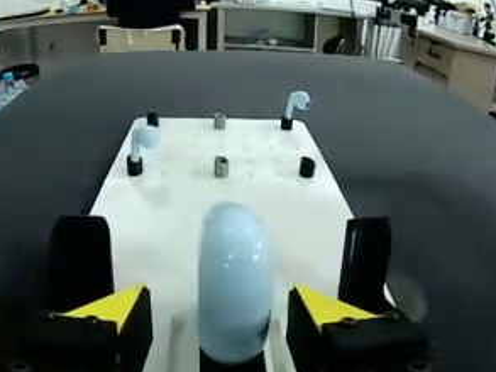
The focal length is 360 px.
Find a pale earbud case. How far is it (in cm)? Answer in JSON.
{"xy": [234, 279], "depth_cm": 9.6}
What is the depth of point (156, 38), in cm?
165.8
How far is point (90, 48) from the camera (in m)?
2.512
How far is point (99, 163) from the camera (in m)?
0.271
